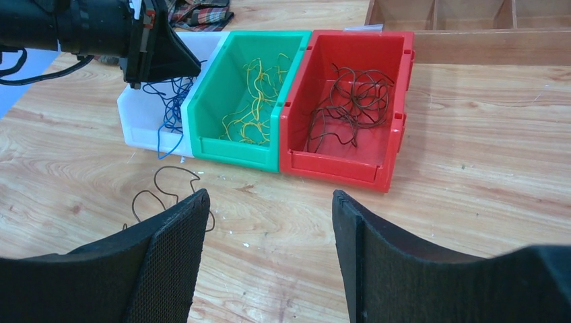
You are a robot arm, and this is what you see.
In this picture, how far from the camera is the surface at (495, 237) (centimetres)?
about 27.1 centimetres

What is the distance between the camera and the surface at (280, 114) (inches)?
about 12.1 inches

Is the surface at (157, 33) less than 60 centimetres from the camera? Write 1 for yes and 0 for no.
1

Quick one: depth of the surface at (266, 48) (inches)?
about 15.8 inches

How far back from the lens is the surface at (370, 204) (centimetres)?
about 31.6 centimetres

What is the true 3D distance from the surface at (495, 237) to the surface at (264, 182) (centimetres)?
about 24.7 centimetres

